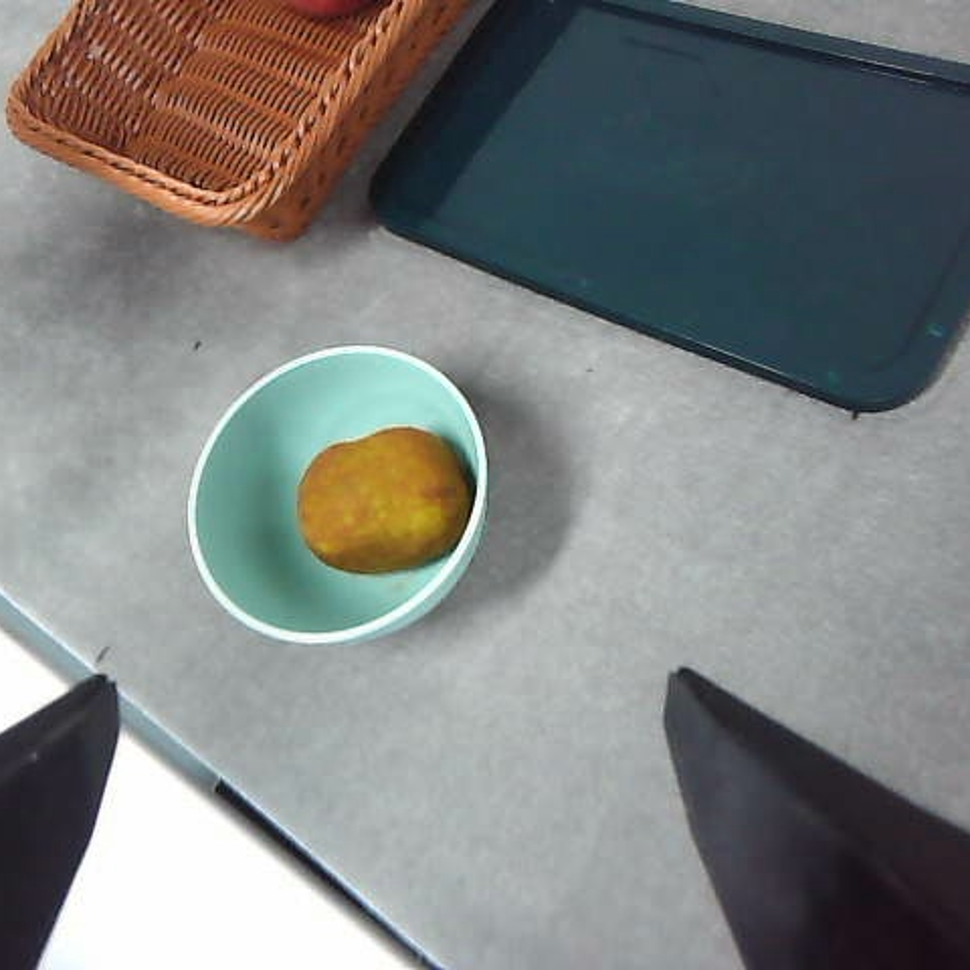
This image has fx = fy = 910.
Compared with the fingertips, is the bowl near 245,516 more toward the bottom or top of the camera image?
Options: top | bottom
top
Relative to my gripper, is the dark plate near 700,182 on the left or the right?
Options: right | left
right
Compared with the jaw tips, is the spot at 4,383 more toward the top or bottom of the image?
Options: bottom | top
top
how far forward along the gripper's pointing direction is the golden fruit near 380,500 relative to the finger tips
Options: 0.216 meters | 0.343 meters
0.216 meters
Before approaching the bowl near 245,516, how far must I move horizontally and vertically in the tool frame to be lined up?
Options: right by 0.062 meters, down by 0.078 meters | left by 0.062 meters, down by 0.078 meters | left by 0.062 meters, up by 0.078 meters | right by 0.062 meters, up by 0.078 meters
left by 0.062 meters, down by 0.078 meters
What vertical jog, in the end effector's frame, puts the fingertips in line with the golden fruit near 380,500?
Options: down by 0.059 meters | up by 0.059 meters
down by 0.059 meters
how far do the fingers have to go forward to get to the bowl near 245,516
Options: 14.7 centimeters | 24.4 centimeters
24.4 centimeters
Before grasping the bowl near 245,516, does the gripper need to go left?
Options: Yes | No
Yes
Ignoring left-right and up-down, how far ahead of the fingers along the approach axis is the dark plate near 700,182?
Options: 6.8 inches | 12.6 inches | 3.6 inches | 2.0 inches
12.6 inches
